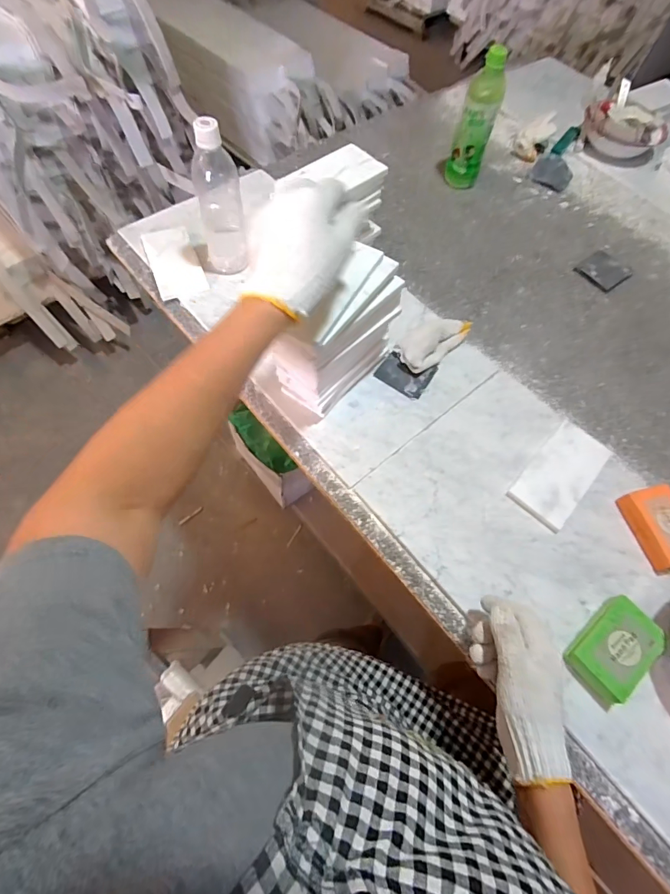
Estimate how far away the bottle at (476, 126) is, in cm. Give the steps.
Endpoints: (502, 43), (454, 187)
Physical span ≈ 27.4 cm
Span in pixels = √((502 - 454)² + (187 - 43)²) = 152 px
Focal length ≈ 430 px
Distance from the camera = focal length · physical span / span in pixels = 430 · 27.4 / 152 = 77.5 cm
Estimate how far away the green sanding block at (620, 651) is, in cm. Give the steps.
Endpoints: (647, 615), (586, 689)
Physical span ≈ 10.2 cm
Span in pixels = √((647 - 586)² + (689 - 615)²) = 96 px
Distance from the camera = focal length · physical span / span in pixels = 430 · 10.2 / 96 = 45.7 cm
